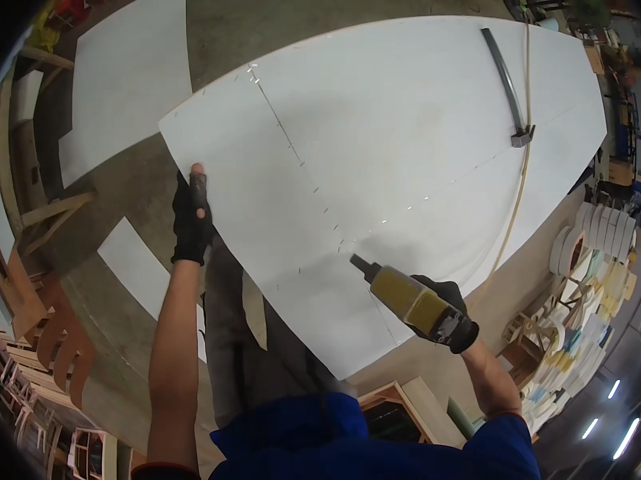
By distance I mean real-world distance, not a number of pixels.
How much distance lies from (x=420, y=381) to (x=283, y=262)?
94.52 inches

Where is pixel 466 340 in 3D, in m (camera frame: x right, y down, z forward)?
(0.206, 0.143, 0.284)

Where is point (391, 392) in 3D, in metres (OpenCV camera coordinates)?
(0.655, 1.468, 1.973)

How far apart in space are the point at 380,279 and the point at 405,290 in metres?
0.046

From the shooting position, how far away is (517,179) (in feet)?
1.523

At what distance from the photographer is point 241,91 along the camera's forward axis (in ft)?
0.947

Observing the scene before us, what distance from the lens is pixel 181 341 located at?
26.2 centimetres

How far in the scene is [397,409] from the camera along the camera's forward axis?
1.940 metres

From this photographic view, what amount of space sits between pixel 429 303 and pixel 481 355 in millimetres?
152

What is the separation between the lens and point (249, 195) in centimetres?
34.4

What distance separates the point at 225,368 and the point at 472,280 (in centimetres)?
63.1

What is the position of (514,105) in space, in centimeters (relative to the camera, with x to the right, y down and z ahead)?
(46.4, -33.5, 39.3)

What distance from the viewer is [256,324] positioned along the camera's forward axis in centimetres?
78.7

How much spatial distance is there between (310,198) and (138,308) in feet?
4.692

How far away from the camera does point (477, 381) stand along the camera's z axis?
0.948ft

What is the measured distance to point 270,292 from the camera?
0.402m

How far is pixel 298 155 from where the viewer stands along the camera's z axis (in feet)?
1.116
